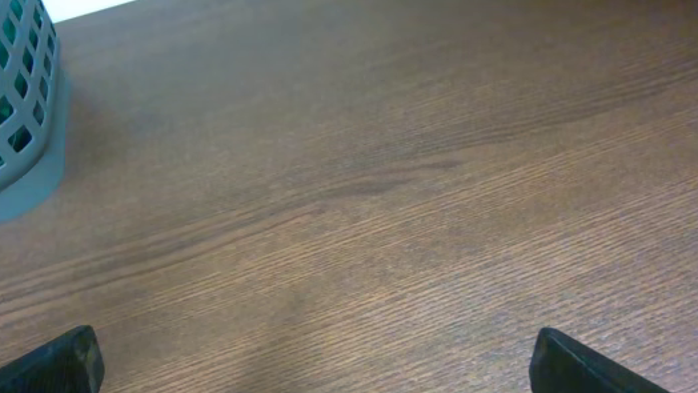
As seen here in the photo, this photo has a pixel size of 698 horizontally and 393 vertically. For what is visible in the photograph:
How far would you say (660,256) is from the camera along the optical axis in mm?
245

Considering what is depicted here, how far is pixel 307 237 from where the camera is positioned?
10.59 inches

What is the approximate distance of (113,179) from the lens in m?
0.317

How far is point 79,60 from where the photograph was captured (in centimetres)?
44.0

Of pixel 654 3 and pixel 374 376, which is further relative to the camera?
pixel 654 3

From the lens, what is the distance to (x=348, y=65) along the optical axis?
1.271 feet

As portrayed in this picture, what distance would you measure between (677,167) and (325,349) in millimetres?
247

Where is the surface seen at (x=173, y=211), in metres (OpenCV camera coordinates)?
(-0.121, 0.010, 0.291)

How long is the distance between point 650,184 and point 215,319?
273 millimetres

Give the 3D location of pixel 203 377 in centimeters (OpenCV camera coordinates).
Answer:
(-7.5, 9.3, 21.7)

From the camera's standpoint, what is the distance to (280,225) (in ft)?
0.908

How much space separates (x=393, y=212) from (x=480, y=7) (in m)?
0.274

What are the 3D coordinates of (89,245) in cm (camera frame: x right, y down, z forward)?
(-17.3, 3.3, 27.6)

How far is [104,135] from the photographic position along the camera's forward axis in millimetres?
352

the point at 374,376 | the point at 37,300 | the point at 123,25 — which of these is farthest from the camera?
the point at 123,25

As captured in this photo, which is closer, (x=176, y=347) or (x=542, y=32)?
(x=176, y=347)

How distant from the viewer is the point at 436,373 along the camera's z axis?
0.696 ft

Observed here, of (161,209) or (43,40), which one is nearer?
(161,209)

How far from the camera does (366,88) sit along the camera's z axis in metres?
0.363

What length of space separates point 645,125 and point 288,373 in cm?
28.8

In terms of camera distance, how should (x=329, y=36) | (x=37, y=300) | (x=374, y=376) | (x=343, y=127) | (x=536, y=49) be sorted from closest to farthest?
(x=374, y=376)
(x=37, y=300)
(x=343, y=127)
(x=536, y=49)
(x=329, y=36)

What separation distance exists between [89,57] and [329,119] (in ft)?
0.970

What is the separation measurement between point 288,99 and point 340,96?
4.4 centimetres
